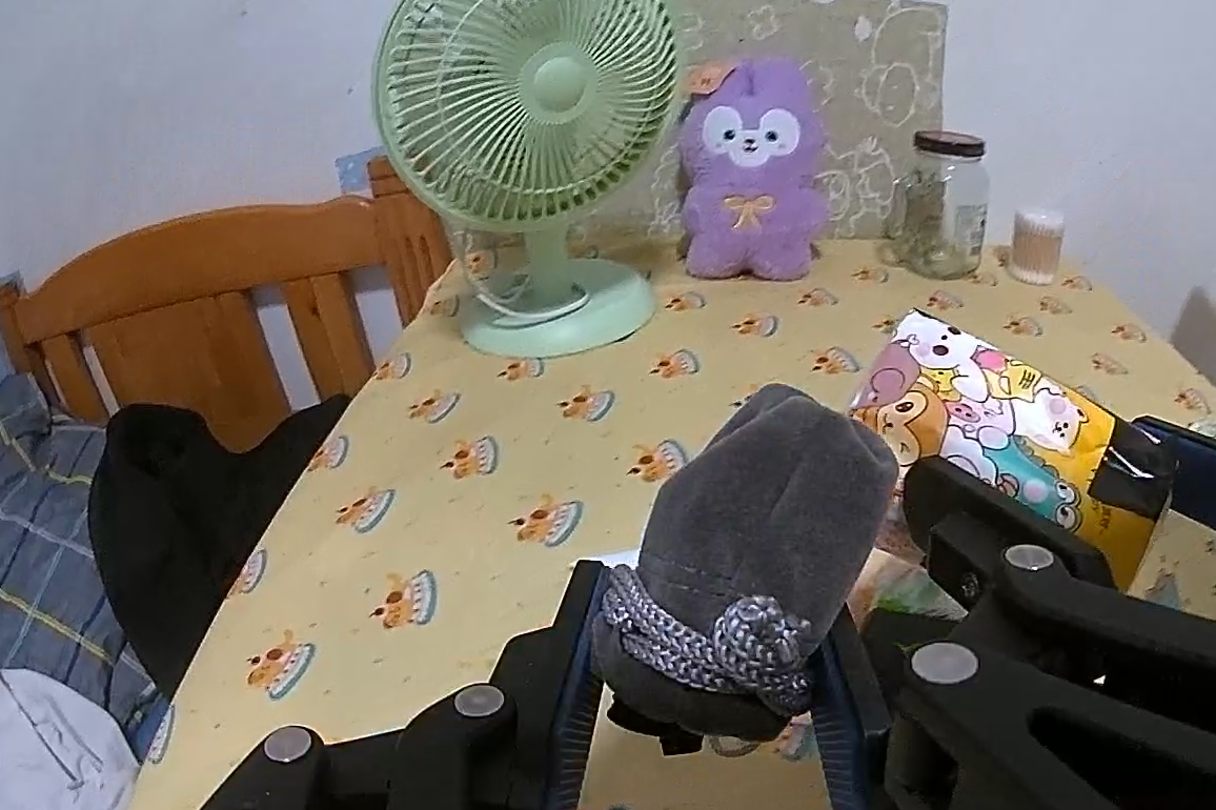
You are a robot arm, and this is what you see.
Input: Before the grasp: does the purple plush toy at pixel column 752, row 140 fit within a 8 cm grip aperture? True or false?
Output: False
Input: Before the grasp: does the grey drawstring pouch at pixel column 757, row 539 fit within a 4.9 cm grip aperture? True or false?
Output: True
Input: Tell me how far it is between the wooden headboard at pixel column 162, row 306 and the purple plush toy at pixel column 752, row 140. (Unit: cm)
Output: ~80.9 cm
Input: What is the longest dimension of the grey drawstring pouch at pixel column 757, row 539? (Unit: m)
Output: ~0.051 m
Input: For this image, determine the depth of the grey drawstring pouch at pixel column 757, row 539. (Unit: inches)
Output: ~3.5 in
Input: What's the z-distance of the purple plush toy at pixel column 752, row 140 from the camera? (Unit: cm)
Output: ~56.2 cm
